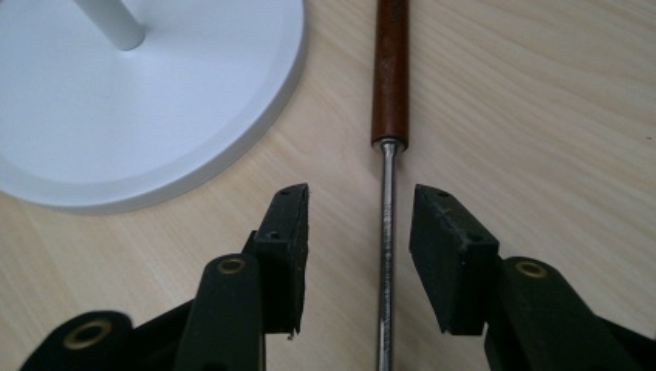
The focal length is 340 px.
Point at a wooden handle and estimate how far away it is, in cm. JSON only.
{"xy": [390, 127], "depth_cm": 15.1}
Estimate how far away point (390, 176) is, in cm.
14.8
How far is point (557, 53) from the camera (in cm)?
17.3
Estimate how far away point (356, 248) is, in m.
0.15
